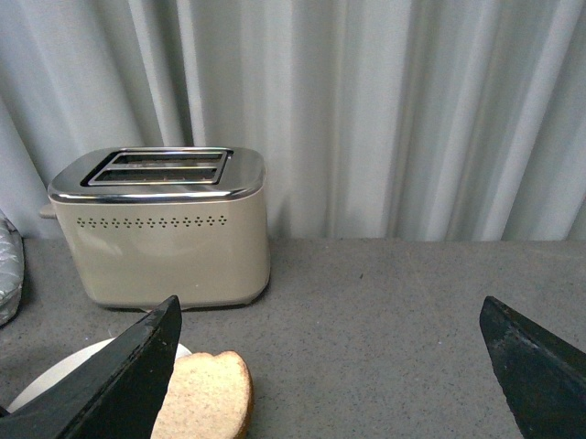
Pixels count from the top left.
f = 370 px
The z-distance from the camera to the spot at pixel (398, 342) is 17.8 in.
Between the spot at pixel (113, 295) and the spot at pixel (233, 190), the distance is 8.8 in.
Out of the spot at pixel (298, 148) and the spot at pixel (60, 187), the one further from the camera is the spot at pixel (298, 148).
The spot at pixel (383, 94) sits 20.8 in from the camera.
